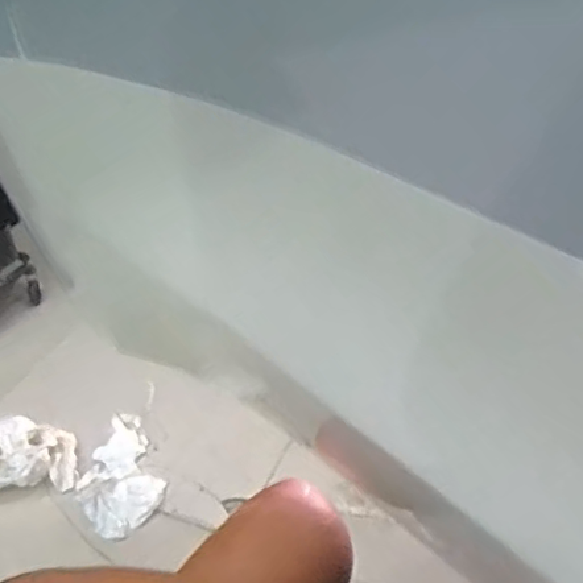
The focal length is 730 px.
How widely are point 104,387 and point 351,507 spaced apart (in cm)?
54.2

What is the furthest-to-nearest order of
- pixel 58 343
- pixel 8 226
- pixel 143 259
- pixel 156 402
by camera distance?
pixel 8 226, pixel 58 343, pixel 156 402, pixel 143 259

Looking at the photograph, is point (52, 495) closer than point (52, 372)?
Yes

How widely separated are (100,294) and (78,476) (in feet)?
1.338

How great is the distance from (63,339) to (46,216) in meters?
0.671

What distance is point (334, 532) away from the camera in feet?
2.054

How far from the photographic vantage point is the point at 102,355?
146.2cm

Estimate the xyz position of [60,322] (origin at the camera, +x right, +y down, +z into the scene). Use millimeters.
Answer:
(-522, 70, 1635)

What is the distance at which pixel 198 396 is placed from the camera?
1395 millimetres

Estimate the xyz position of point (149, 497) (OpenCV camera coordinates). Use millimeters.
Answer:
(-249, 361, 1290)

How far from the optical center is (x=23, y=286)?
1768mm

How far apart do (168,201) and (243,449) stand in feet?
2.064

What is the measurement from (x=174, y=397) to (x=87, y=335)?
25.7cm

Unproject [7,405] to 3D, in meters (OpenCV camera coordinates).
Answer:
(-0.609, 0.245, 1.556)

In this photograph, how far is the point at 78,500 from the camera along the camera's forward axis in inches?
50.54

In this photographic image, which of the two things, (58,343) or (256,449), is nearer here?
(256,449)

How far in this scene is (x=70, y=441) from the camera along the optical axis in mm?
1379

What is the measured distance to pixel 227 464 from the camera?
4.683 ft

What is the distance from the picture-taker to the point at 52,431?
1.357 m

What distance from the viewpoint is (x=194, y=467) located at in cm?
145.0

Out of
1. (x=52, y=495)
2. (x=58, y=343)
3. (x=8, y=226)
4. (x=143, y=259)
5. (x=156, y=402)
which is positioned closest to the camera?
(x=143, y=259)

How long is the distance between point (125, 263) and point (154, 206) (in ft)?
0.398

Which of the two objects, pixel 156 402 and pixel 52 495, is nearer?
pixel 52 495
